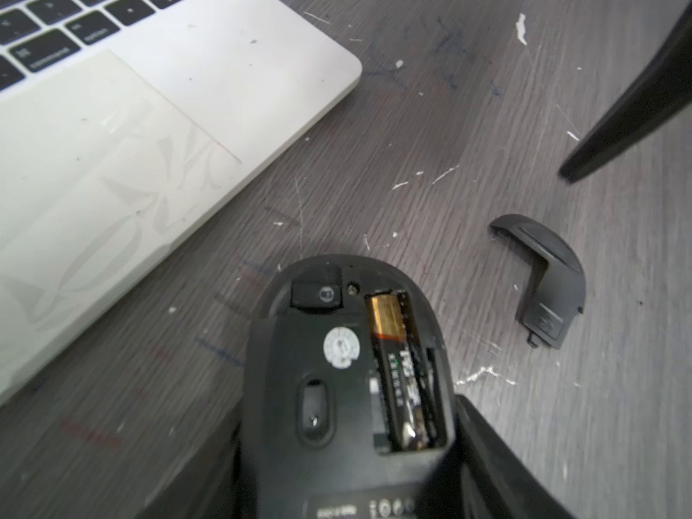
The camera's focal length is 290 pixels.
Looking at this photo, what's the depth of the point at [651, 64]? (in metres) 0.062 m
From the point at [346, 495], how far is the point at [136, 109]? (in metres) 0.149 m
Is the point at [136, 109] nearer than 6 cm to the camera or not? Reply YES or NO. NO
